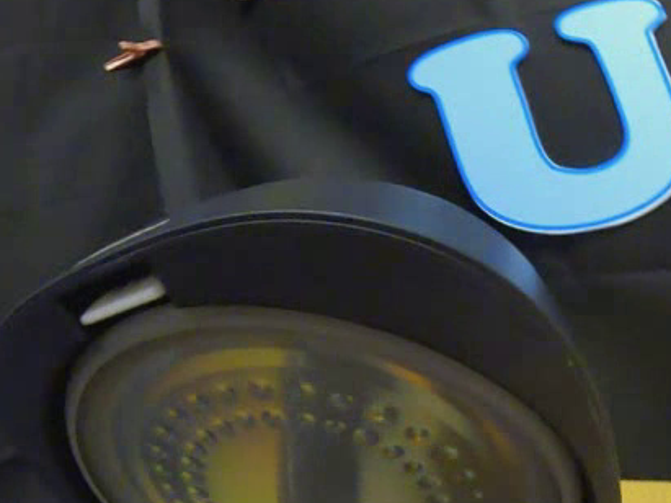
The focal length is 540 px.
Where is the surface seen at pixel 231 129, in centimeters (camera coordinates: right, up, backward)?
(-15.2, 20.2, -73.1)

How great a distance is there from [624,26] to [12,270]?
1021mm

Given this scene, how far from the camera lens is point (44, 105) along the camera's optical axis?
83.0cm

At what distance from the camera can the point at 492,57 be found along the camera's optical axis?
59.4 cm

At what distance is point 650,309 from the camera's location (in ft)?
1.762

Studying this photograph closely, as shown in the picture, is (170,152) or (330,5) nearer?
(330,5)

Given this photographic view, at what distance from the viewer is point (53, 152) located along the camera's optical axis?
83.0 cm

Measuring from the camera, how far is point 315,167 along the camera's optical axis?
0.692 m

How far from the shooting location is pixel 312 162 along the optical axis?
69.3 cm

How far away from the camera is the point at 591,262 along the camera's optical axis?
0.566m

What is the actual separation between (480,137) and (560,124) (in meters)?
0.097

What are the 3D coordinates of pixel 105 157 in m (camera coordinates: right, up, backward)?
(-0.377, 0.191, -0.795)

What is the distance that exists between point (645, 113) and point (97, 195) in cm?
78.6

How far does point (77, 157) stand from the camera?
813 mm

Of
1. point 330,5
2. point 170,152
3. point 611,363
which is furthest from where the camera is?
point 170,152

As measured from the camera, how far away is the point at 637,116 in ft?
1.676

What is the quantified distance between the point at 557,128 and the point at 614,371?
345 millimetres

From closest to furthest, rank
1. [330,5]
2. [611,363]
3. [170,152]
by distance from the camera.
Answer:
[611,363], [330,5], [170,152]

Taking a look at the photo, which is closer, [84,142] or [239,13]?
[239,13]

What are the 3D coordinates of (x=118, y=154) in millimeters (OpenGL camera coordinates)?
(-349, 192, -786)

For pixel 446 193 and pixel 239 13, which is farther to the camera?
pixel 239 13

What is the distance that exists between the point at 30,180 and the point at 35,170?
21 mm
